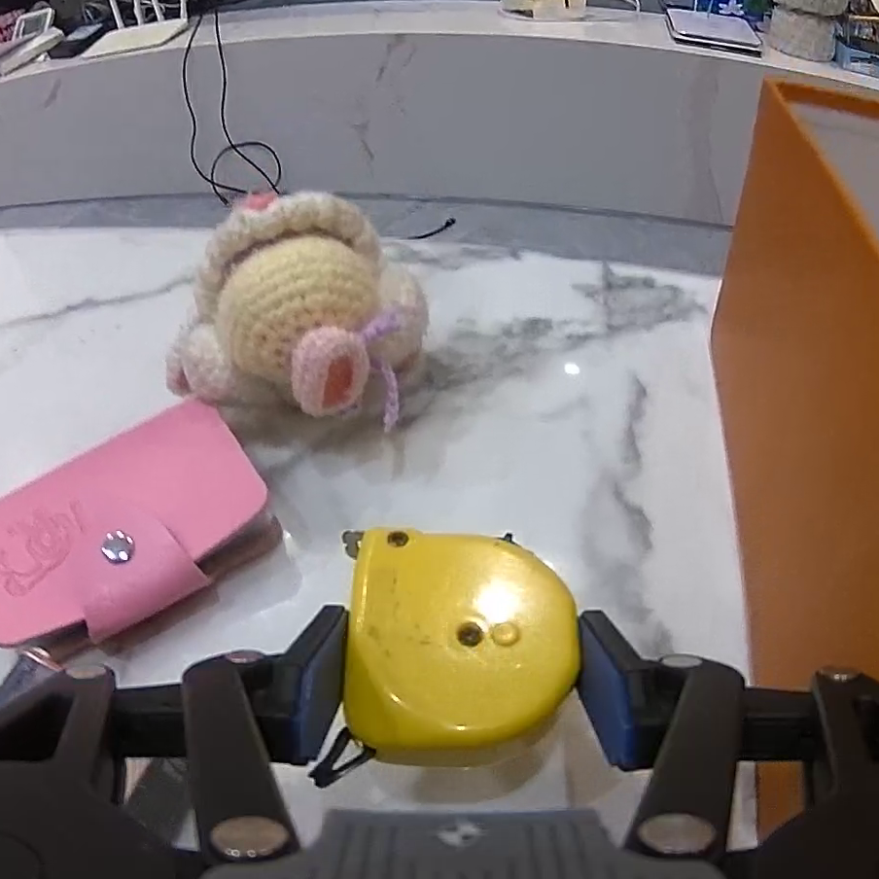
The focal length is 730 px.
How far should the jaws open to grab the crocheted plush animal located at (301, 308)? About 3.2 inches.
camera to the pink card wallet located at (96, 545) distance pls 8.0 inches or so.
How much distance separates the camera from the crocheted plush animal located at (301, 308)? I'd estimate 8.4 inches.
